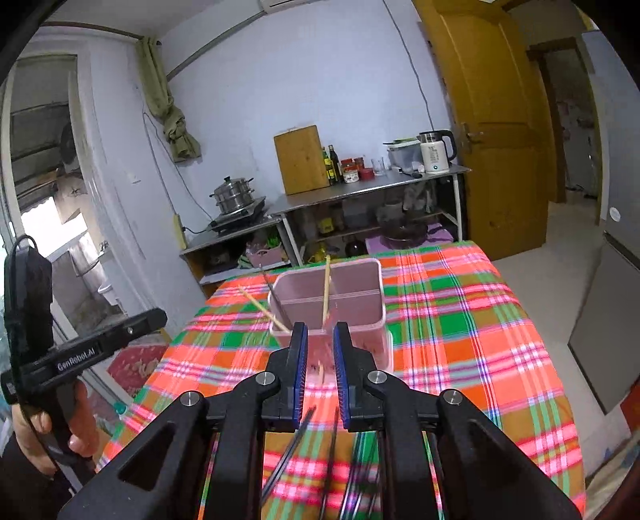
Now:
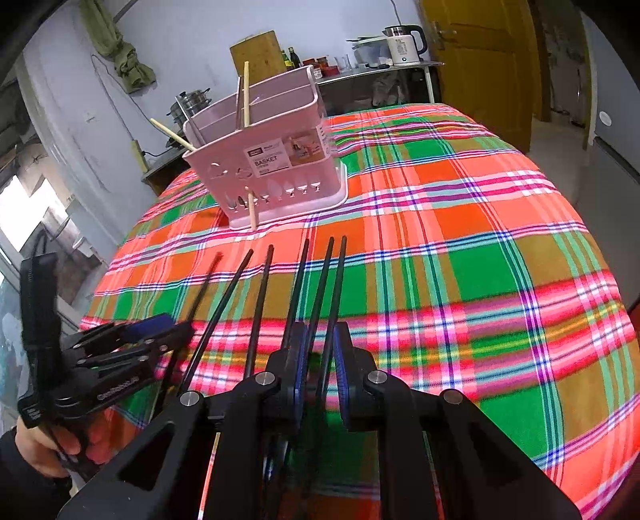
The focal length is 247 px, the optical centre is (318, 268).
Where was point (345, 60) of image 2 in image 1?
[380, 163]
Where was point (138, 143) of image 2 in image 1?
[180, 218]
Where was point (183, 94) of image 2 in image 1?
[227, 179]
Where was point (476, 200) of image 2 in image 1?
[482, 380]
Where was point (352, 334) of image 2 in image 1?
hidden
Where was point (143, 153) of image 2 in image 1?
[183, 228]
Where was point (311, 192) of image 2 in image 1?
hidden
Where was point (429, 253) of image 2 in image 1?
hidden
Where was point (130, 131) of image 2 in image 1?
[173, 203]
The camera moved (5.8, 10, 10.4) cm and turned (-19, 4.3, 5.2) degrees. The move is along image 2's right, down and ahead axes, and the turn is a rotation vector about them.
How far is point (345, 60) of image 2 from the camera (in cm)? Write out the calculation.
Match in image 1: (380, 163)
Lens distortion: too large to triangulate
Depth ≈ 112.0 cm
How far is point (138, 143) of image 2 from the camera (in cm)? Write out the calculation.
Match in image 1: (180, 218)
Lens distortion: too large to triangulate
Depth ≈ 107.9 cm
